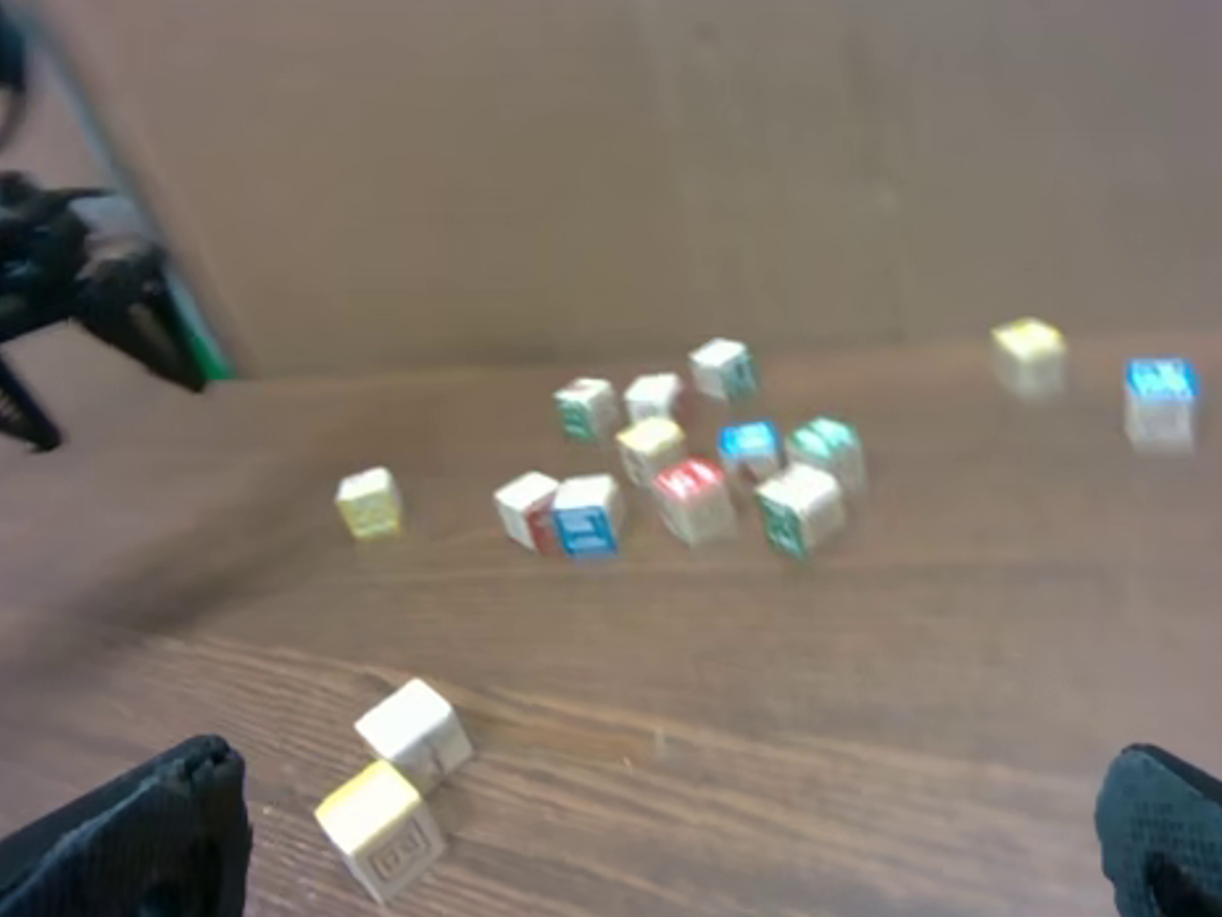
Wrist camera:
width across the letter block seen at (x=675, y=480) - 3.8 cm.
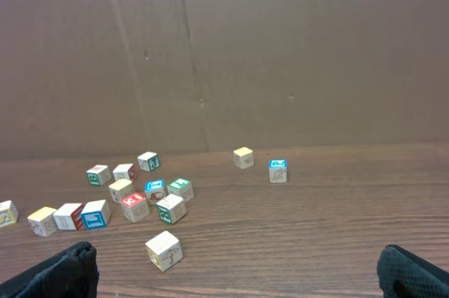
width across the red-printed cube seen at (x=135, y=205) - 3.9 cm.
